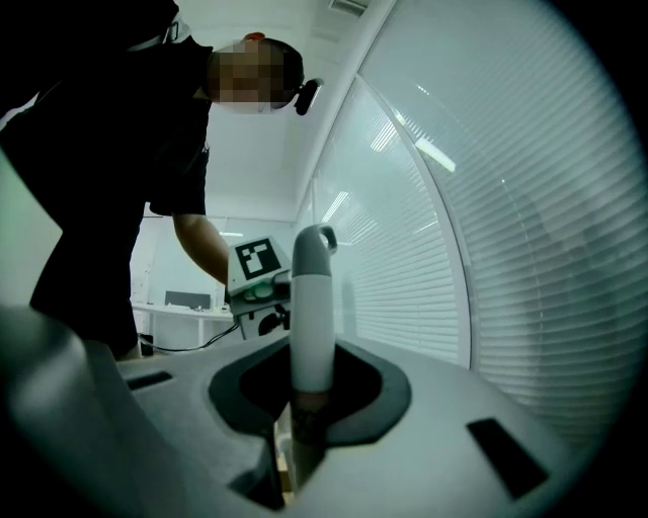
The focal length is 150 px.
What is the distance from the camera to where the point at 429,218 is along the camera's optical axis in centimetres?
39.4

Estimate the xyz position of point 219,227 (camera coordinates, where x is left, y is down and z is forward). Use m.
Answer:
(1.717, -0.531, 2.293)

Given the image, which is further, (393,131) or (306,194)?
(306,194)

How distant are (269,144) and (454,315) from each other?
287.4cm

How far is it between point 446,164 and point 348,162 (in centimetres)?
66.3

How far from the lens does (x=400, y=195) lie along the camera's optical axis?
50.3 cm

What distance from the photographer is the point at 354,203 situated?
2.657 feet

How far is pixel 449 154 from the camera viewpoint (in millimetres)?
303

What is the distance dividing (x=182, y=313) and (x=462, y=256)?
2.537m

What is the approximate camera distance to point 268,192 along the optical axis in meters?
2.589

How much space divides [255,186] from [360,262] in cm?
255.9

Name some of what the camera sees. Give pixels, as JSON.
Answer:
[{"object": "grey-topped handle", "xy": [310, 325]}]

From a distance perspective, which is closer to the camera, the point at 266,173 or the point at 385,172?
the point at 385,172

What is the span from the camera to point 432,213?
383 mm

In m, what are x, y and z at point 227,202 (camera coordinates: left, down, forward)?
(1.647, -0.983, 2.376)

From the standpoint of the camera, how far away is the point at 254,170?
2.317 metres

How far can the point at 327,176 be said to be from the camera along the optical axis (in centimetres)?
120.8

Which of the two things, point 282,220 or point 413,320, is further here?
point 282,220
